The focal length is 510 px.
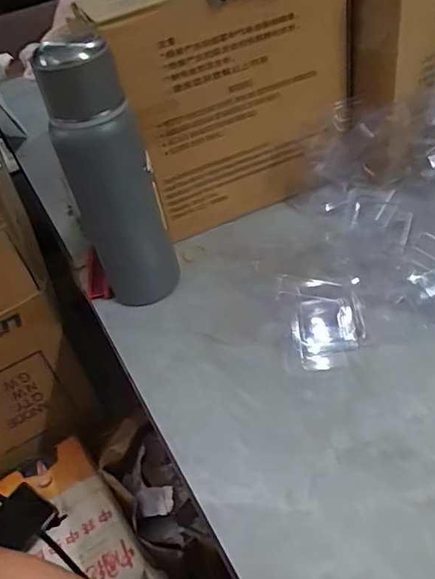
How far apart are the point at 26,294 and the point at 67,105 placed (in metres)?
0.283

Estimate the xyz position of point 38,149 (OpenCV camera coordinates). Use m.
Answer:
(-0.350, -0.273, 1.008)

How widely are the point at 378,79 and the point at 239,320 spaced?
1.082ft

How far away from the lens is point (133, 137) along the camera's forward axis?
465 millimetres

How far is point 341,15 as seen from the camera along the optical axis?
576mm

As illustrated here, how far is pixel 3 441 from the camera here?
2.515 ft

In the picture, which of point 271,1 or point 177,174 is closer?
point 271,1

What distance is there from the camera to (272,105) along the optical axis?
24.12 inches

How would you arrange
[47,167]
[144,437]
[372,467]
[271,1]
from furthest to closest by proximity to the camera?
[47,167] > [144,437] > [271,1] > [372,467]

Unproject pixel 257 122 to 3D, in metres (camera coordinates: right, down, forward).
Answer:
(0.048, -0.202, 0.616)

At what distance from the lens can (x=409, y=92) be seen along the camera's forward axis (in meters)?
0.604

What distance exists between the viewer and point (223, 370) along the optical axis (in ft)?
1.655

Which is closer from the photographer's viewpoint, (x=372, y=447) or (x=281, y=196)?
(x=372, y=447)

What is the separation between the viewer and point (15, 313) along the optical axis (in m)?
0.649

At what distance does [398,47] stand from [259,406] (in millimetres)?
417

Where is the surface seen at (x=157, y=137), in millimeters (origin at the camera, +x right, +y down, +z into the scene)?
(-67, -170, 573)

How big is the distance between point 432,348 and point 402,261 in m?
0.104

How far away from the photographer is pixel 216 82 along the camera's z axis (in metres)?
0.571

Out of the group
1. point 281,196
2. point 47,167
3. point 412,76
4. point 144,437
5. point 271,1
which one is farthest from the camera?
point 47,167

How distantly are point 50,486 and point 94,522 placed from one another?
0.319 feet

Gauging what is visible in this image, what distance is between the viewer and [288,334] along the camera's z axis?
514 millimetres

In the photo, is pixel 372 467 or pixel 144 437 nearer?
pixel 372 467

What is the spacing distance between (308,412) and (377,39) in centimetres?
43.6
